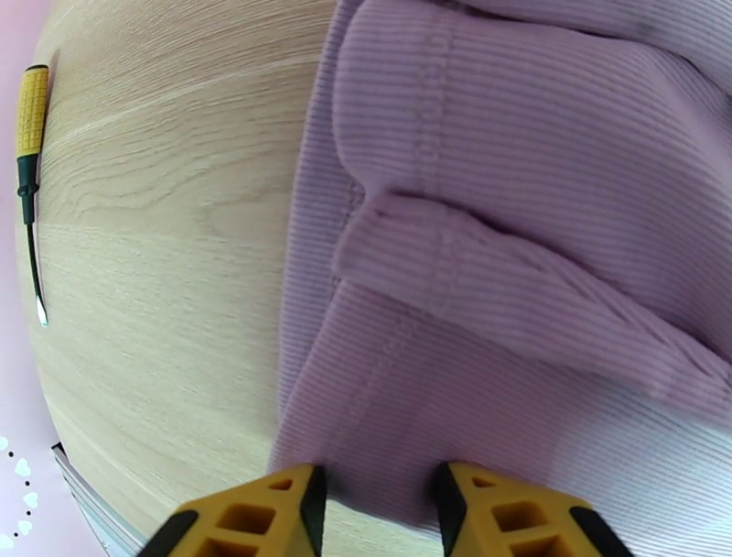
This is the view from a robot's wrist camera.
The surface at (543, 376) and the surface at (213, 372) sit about 9.4 cm from each other.
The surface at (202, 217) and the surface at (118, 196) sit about 5.0 cm from each other.
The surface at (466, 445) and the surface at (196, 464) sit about 11.2 cm from each other.
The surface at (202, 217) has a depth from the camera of 9.9 cm.
